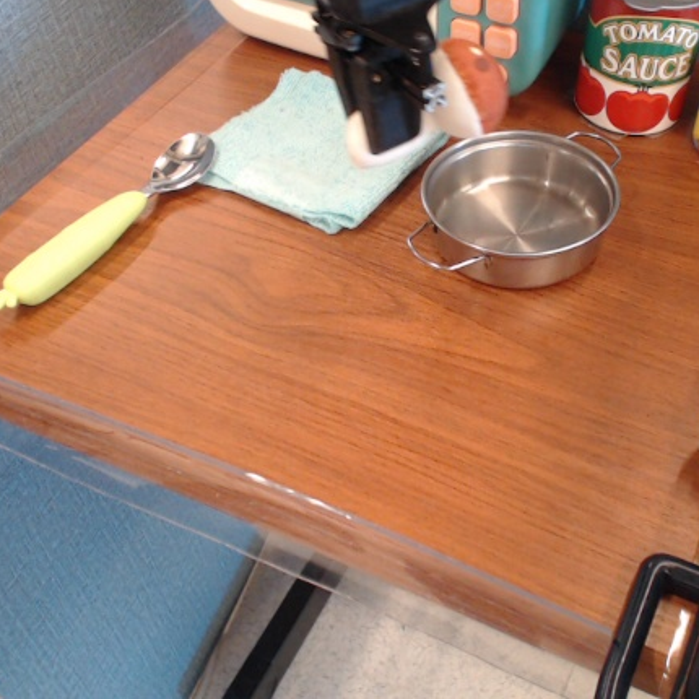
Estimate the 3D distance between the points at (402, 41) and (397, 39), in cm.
0.3
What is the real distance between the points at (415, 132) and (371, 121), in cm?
2.8
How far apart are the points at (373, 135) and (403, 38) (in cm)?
6.0
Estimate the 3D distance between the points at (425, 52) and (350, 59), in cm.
6.3
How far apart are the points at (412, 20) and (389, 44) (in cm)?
1.6
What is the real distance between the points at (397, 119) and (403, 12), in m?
0.053
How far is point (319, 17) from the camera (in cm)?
46.6
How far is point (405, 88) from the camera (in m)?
0.418
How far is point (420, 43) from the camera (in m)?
0.395
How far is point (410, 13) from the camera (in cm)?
41.7
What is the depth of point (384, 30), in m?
0.408
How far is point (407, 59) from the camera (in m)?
0.425
